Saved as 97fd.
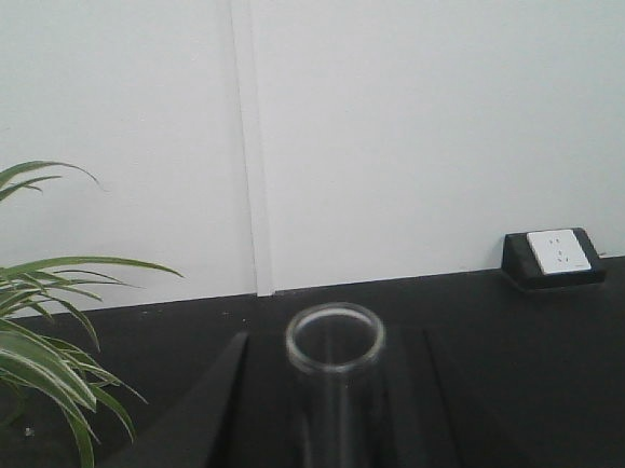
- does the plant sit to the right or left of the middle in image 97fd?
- Left
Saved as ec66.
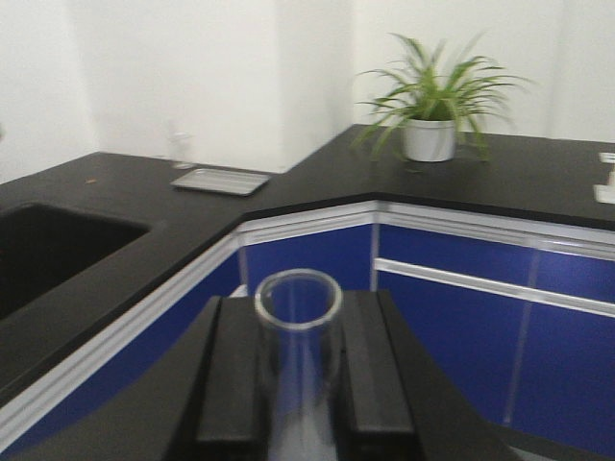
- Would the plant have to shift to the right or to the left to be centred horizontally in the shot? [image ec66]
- Left
